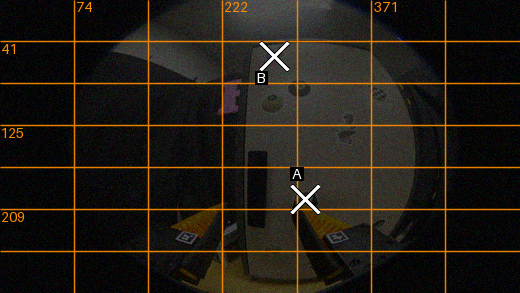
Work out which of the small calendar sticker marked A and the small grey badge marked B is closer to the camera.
The small calendar sticker

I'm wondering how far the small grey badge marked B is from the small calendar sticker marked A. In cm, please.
36.1 cm

